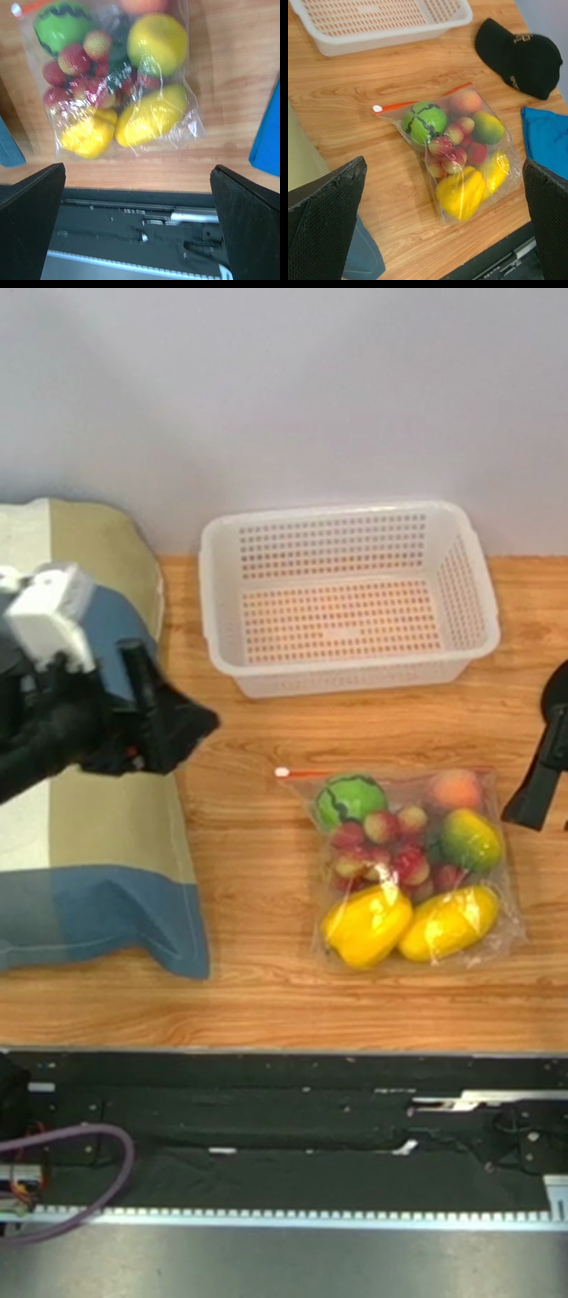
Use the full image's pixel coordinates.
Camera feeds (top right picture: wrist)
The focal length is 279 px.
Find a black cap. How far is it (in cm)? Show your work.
Position in the image: (518, 57)
Endpoints: (474, 41), (559, 74)
Size in the image = sqrt((559 - 474)**2 + (74 - 41)**2) = 91 px
Real size ~ 22.7 cm
Depth = focal length * real size / size in the image = 279 * 22.7 / 91 = 69.6 cm
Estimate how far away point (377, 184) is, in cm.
47.7
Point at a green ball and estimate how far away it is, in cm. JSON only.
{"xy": [423, 118], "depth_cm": 47.6}
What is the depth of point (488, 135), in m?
0.521
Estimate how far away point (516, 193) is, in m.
0.616
